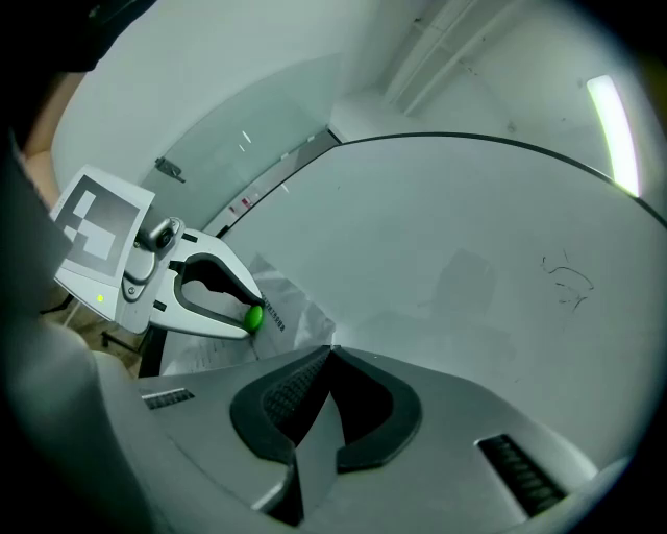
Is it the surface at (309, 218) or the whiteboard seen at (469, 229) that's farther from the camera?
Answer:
surface at (309, 218)
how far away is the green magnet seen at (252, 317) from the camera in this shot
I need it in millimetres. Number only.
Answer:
153
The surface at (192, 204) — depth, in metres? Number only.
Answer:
0.97
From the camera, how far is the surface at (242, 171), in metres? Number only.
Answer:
1.14
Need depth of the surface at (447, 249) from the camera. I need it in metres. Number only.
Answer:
0.11
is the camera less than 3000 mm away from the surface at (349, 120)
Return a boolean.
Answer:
True
